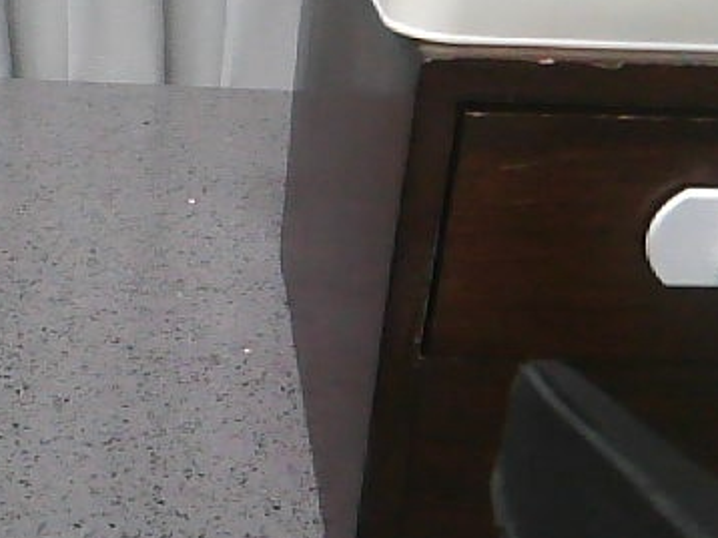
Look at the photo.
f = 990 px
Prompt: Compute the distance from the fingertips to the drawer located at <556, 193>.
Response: Measured at the fingertips, my distance to the drawer located at <556, 193> is 7.1 inches.

